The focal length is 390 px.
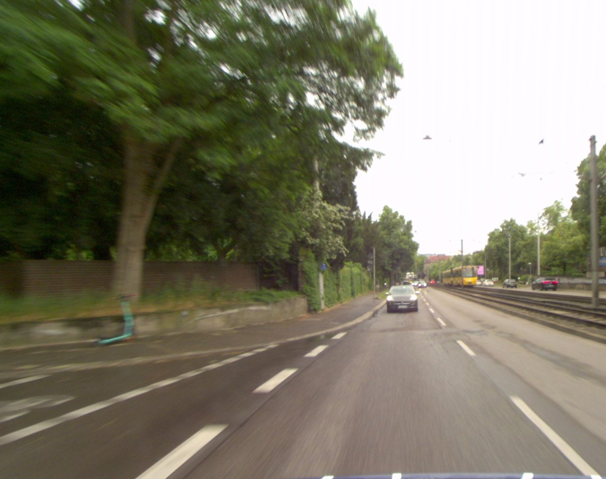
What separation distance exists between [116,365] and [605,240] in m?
43.7

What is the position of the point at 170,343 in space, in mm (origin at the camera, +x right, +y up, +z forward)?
(-3502, -2949, 11886)

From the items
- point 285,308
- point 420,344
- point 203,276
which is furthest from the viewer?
point 203,276

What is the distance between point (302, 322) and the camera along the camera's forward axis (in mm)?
16307

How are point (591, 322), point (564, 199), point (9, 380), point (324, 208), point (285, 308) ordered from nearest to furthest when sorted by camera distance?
point (9, 380) < point (591, 322) < point (285, 308) < point (324, 208) < point (564, 199)

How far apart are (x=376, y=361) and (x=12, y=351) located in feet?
27.2

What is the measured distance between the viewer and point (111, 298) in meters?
12.3

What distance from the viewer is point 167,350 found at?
10.8 m

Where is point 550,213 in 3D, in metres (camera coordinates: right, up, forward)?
(41.98, 4.83, 58.94)

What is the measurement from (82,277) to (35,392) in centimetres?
776

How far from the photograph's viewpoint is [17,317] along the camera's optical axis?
11.1m

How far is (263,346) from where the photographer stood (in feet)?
37.5

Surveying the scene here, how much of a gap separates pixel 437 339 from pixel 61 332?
9.78m

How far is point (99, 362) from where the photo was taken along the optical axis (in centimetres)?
945

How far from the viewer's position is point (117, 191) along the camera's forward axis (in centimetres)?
1391

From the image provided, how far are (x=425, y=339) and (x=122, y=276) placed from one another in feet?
29.6

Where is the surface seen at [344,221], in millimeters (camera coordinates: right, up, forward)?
(2678, 1048, 23525)

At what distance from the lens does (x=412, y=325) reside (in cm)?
1543

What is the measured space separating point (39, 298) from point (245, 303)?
19.0ft

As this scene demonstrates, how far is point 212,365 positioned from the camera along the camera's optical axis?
8972 millimetres

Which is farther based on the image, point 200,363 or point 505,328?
point 505,328

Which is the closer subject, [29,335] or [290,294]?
[29,335]

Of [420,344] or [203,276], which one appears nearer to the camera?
[420,344]
